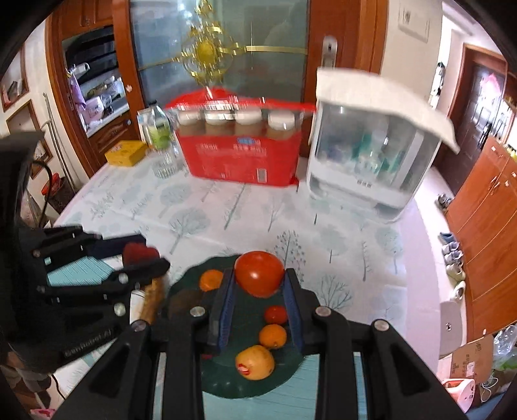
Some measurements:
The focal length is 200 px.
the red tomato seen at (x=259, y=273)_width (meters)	0.030
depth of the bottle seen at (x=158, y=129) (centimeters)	53.6
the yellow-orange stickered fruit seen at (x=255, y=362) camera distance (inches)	8.1
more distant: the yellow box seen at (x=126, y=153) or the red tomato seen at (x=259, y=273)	yellow box
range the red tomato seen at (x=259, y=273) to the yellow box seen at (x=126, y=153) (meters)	0.702
